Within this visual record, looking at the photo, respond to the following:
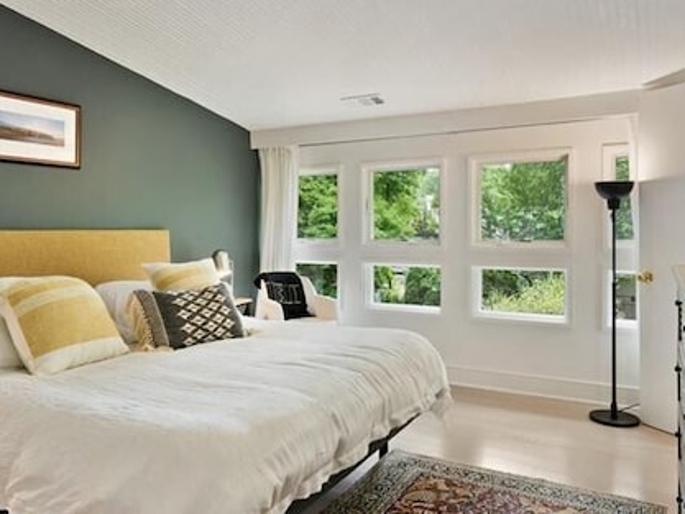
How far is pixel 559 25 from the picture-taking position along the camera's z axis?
3.37 m

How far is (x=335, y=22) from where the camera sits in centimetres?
346

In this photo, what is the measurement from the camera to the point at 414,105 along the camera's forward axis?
487cm

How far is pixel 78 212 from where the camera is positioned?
3.96 m

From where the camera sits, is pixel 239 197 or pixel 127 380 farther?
pixel 239 197

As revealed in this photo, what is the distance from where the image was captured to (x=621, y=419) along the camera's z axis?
13.7ft

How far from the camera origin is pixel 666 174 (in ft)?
13.2

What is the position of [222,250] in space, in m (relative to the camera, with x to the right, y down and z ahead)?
(-1.11, -0.06, 5.39)

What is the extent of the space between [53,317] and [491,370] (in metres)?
3.55

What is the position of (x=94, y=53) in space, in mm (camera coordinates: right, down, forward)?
(-1745, -1428, 4068)

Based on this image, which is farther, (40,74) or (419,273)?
(419,273)

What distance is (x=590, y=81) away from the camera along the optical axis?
418cm

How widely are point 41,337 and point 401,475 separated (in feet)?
6.34

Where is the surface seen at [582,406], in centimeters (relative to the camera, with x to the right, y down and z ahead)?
(179, 112, 454)

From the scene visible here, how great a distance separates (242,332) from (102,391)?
125 centimetres

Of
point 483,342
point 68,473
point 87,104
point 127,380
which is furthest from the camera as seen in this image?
point 483,342

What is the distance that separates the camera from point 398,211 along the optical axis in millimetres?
5474

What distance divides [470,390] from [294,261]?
2020 millimetres

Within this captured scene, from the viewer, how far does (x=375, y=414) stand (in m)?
2.48

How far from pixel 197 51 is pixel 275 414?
2.89 m

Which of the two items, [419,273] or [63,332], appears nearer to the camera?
[63,332]

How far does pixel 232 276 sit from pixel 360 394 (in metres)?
3.27

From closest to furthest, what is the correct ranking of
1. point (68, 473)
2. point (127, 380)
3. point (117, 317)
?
point (68, 473), point (127, 380), point (117, 317)
